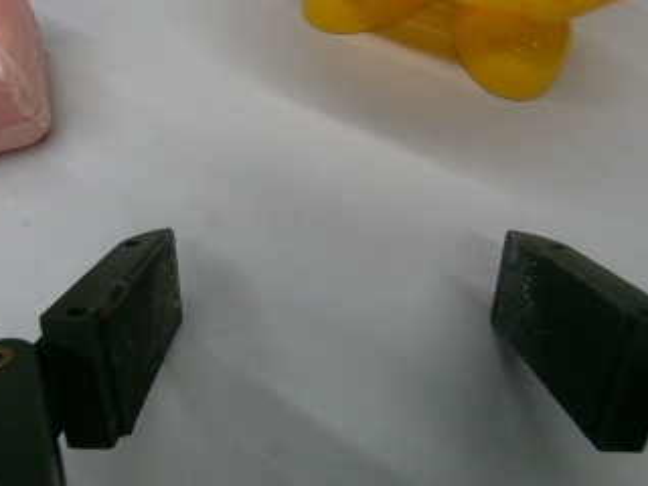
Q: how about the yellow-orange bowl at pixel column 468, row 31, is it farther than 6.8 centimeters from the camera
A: yes
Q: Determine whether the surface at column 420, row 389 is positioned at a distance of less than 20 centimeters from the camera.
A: yes
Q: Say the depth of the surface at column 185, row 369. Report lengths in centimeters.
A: about 9.6 centimeters
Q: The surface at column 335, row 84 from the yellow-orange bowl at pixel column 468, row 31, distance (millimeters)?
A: about 44 millimeters
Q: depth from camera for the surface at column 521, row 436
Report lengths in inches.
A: about 3.7 inches
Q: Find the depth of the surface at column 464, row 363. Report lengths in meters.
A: about 0.100 meters
